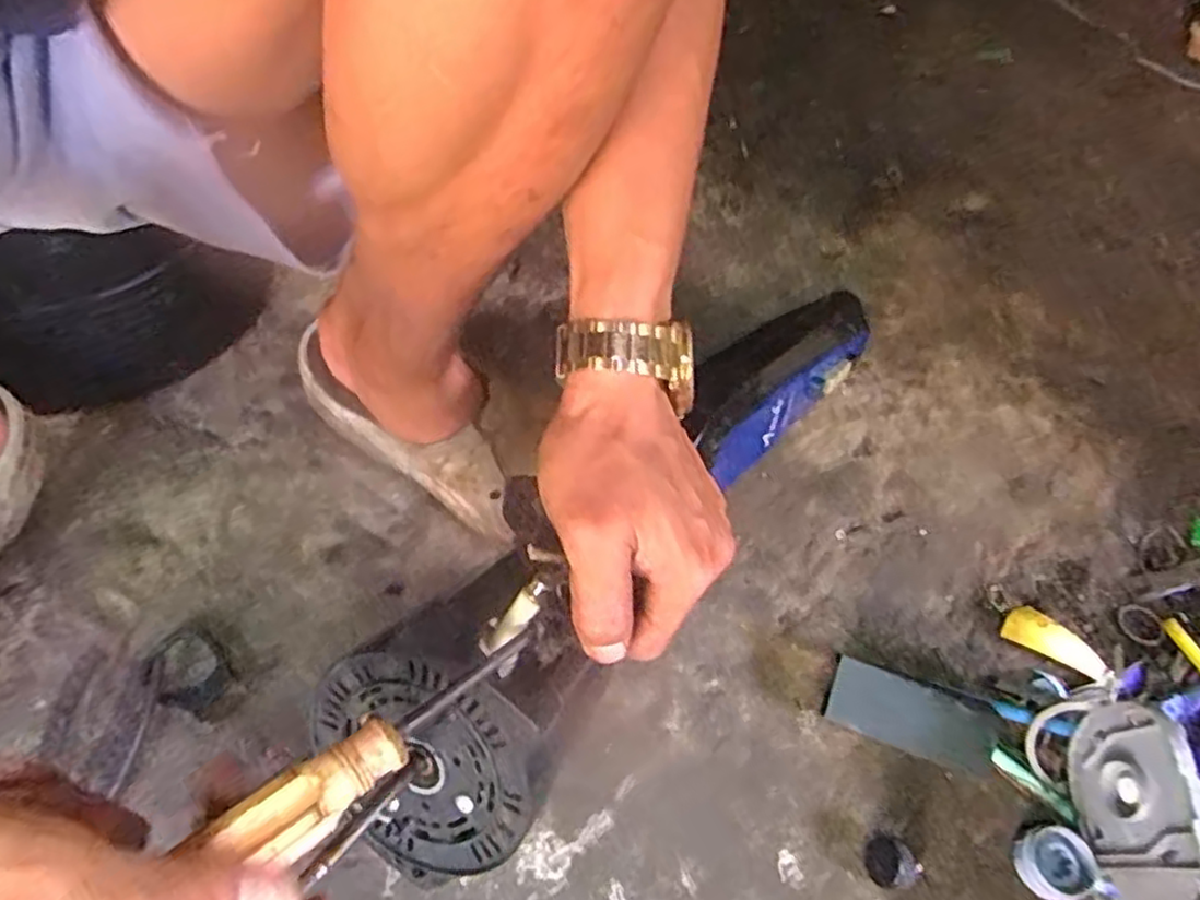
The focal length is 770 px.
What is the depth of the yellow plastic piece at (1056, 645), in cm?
49.6
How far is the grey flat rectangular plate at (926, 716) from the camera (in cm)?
46.6
